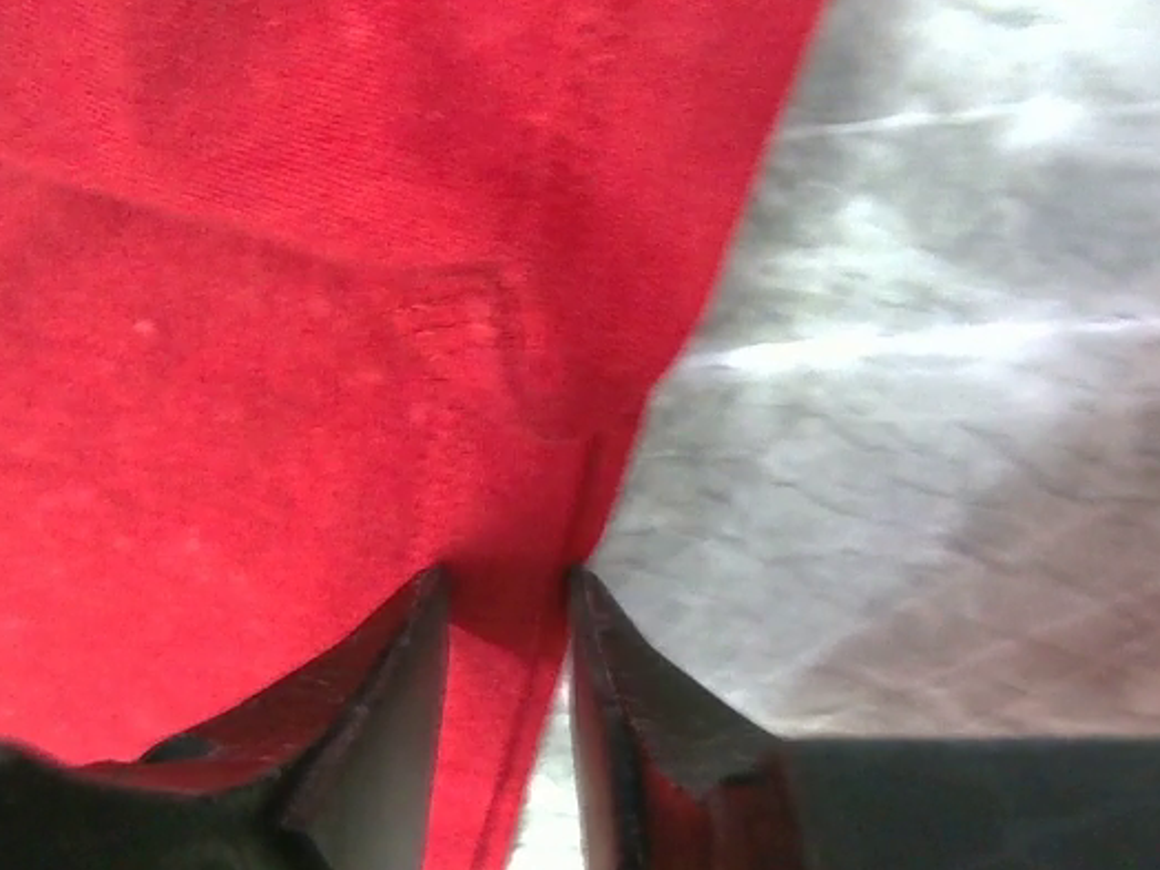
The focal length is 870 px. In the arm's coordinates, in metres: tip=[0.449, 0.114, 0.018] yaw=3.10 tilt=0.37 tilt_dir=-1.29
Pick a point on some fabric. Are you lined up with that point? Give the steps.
Fabric: at (255, 286)
Where the gripper would land: (504, 588)
Gap right in the image ≈ -0.034 m
Gap up in the image ≈ 0.053 m
Image right, in the arm's axes = (cos(yaw), sin(yaw)) = (cos(3.10), sin(3.10)) = (-0.999, 0.042)
Image up, in the arm's axes = (-sin(yaw), cos(yaw)) = (-0.042, -0.999)
Move = gap right * image right + gap up * image up = -0.034 * (-0.999, 0.042) + 0.053 * (-0.042, -0.999) = (0.032, -0.054) m
Goal = tip + move = (0.449, 0.114) + (0.032, -0.054) = (0.481, 0.060) m
Distance to move = sqrt(0.032^2 + (-0.054)^2) = 0.063 m
Lined up (within 0.02 m)? 0.063 >= 0.02, so no
